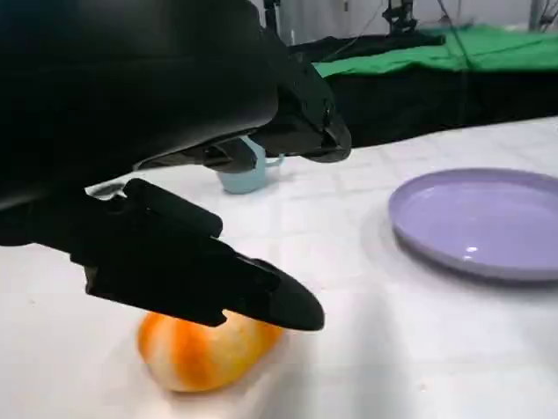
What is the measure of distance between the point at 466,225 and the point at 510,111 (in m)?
0.660

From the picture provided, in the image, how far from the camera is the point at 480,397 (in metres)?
0.200

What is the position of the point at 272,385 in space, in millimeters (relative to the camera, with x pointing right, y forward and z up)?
(-4, 226, -116)

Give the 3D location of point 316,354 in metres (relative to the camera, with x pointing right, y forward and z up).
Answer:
(0.026, 0.244, -0.103)

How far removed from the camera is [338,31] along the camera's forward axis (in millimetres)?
1961

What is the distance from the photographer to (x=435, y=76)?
805 millimetres

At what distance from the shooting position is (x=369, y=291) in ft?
0.961

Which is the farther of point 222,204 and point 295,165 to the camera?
point 295,165

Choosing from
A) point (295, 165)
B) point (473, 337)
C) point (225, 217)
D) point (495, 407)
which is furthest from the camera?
point (295, 165)

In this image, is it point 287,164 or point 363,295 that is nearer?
point 363,295

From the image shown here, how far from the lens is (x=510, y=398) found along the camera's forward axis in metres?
0.197

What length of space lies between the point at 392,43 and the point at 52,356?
120.0 cm

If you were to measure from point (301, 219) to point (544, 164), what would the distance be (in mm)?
354

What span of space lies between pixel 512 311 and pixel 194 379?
0.761 ft

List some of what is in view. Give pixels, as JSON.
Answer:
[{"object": "small round orange bread roll", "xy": [204, 350]}]

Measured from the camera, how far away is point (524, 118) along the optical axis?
2.740 feet

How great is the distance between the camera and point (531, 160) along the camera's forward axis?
1.594 ft

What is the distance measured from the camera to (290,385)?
225mm
